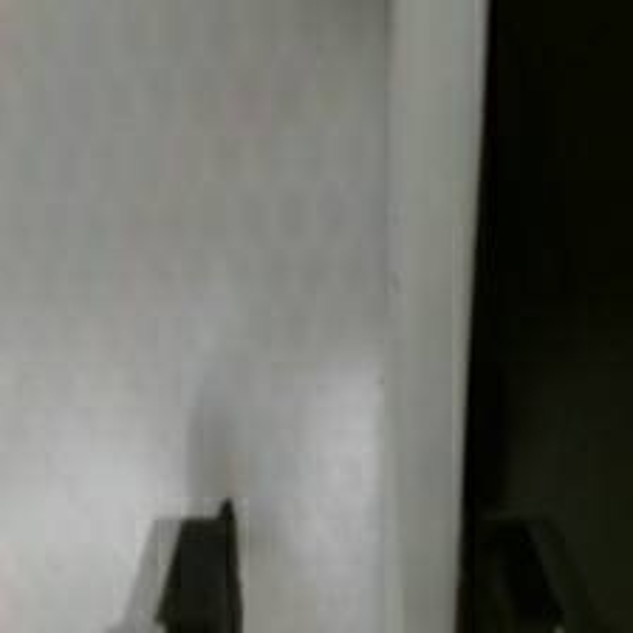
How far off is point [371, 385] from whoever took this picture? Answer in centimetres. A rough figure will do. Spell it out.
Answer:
eight centimetres
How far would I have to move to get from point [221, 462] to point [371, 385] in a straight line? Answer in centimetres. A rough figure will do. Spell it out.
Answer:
three centimetres
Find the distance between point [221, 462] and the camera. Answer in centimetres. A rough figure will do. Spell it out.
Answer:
nine centimetres
